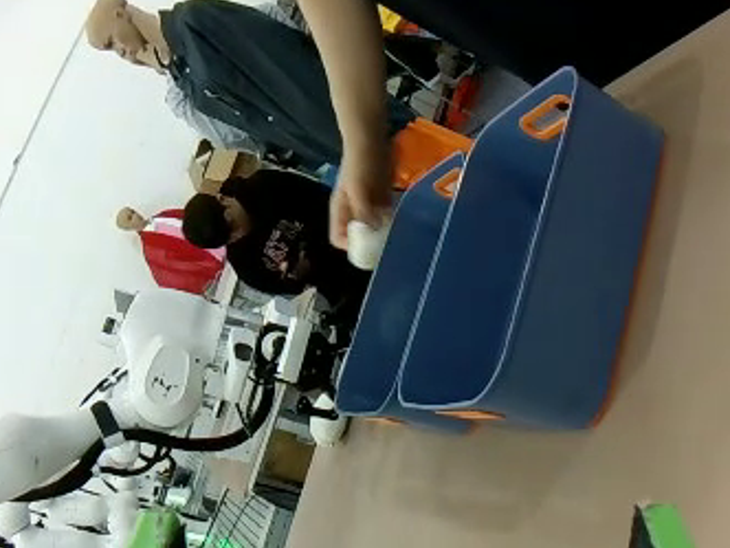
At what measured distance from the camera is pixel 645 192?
58.6 centimetres

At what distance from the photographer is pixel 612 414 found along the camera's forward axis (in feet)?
1.780

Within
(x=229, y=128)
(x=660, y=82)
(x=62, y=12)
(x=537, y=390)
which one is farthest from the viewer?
(x=62, y=12)

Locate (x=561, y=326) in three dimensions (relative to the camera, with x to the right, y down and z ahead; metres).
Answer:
(0.135, 0.036, 0.538)

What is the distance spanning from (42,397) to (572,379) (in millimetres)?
4467

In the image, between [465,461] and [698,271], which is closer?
[698,271]

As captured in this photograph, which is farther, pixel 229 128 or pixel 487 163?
pixel 229 128

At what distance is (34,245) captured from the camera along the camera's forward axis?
14.764 feet

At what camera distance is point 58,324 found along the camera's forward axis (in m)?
4.542

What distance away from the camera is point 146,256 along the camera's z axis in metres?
4.771

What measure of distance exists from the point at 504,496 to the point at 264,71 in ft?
5.800

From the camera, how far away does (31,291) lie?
14.693ft

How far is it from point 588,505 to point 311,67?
1.867 metres

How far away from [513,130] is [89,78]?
4566mm

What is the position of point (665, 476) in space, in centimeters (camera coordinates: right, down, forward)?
(18.6, 12.5, 46.2)

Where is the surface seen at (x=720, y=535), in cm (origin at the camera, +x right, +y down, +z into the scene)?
(19.6, 14.3, 39.5)

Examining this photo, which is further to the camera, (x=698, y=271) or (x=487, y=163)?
(x=487, y=163)

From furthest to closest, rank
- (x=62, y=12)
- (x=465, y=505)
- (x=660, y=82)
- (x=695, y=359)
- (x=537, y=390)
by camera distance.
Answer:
(x=62, y=12) > (x=465, y=505) > (x=660, y=82) > (x=537, y=390) > (x=695, y=359)

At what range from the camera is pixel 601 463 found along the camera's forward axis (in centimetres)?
53.2

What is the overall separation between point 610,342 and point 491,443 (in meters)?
0.195

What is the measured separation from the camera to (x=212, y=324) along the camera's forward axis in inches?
39.60

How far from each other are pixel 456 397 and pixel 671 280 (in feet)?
0.820

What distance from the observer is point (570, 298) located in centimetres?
54.3
